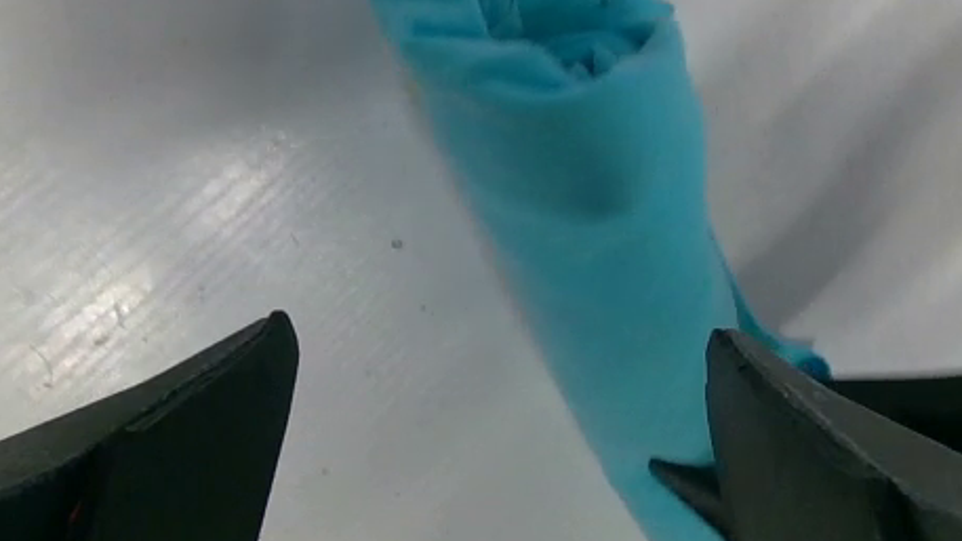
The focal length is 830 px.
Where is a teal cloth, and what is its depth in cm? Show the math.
Location: (615, 318)
Endpoints: (505, 274), (703, 177)
Span in pixels = √((703 - 505)² + (274 - 177)²) = 220 px
Physical span ≈ 5.6 cm
Depth = focal length × physical span / span in pixels = 830 × 5.6 / 220 = 21.1 cm
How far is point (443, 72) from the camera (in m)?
0.175
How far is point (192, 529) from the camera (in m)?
0.107
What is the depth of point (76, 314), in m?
0.198
